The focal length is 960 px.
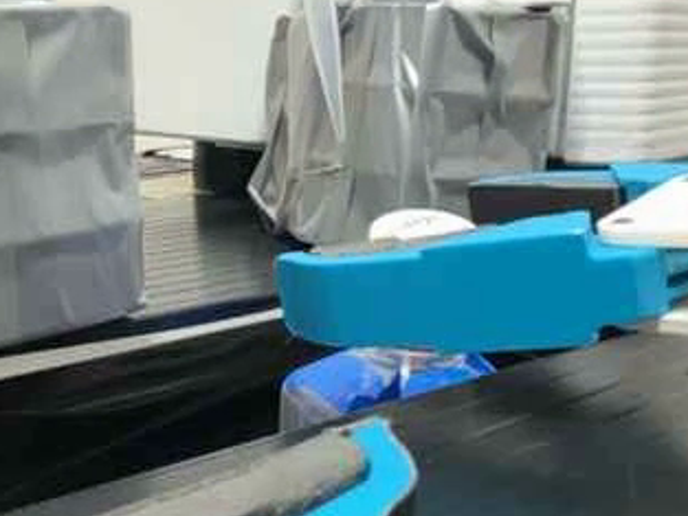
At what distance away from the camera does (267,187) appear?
0.511 meters

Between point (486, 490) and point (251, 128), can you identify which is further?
point (251, 128)

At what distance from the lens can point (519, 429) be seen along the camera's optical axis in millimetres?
261

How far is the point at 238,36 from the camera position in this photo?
22.94 inches

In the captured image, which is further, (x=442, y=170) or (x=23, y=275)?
(x=442, y=170)

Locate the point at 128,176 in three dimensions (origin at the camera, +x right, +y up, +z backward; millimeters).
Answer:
(-76, 29, -337)

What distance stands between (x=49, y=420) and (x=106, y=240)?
1.156 feet

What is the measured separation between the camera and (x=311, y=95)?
0.450 meters

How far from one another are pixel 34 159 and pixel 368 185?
0.159 metres

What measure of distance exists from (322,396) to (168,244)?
19.0 cm

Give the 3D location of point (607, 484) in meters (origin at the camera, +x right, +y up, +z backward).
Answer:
(0.062, -0.054, -0.231)

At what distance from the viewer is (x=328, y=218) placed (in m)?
0.447

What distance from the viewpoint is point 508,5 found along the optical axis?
1.391 ft

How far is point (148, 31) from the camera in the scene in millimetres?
641

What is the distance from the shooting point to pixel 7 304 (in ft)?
1.023

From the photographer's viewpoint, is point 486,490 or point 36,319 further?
point 36,319

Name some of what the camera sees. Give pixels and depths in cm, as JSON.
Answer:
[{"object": "bottle", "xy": [370, 385], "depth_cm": 32.1}]

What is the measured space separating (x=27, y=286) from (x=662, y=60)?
12.70 inches
